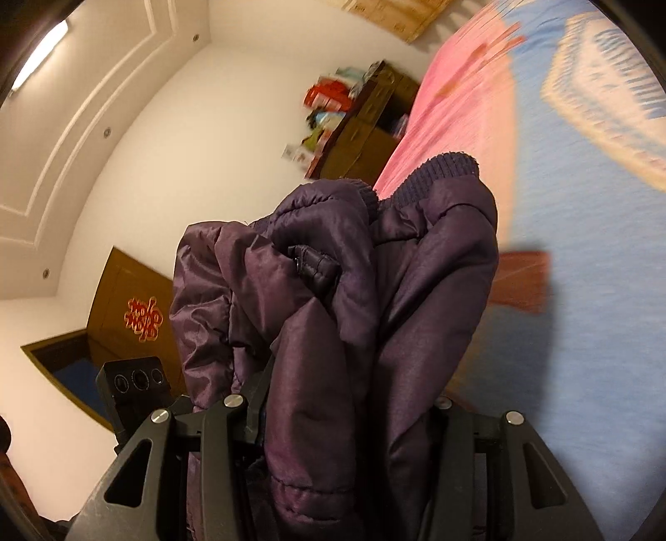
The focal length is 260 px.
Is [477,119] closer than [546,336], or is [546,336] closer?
[546,336]

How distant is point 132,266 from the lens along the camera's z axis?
1442mm

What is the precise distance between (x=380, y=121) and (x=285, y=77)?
1.14 m

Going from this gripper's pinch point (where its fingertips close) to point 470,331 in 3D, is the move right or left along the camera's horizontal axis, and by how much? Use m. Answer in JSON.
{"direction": "right", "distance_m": 0.045}

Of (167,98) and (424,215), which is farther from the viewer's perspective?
(167,98)

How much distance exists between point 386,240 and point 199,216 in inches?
78.87

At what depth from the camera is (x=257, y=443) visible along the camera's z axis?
64 mm

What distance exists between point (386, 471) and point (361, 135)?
173.2 centimetres

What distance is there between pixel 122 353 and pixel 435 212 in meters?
2.21

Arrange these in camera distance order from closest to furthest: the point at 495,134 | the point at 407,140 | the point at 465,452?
the point at 465,452
the point at 495,134
the point at 407,140

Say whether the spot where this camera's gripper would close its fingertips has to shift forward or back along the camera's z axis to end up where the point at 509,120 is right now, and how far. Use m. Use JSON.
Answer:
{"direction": "forward", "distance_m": 0.066}

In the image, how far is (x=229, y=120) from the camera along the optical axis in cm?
173.7

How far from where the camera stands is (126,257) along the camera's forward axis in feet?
4.67

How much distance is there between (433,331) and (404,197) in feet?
0.21

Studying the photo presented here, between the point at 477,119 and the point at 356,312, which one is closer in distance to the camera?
the point at 356,312

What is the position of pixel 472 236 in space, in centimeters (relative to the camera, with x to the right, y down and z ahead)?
(4.9, -1.8, 8.2)

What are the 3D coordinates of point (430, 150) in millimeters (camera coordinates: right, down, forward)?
(159, -229, 364)

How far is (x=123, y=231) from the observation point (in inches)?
59.76

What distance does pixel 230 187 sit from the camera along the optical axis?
1775 mm

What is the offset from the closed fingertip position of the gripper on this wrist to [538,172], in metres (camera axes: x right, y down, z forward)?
(0.168, -0.132, 0.018)

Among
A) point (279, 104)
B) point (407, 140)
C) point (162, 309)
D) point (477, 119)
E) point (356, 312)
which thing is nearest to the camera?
point (356, 312)

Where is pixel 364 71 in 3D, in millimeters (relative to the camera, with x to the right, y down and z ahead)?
(253, -1934, 1686)

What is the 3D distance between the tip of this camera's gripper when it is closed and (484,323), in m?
0.11

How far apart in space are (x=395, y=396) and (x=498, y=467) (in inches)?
1.73

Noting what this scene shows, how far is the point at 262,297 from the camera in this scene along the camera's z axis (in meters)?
0.10

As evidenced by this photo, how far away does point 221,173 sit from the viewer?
1748 mm

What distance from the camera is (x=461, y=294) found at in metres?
0.08
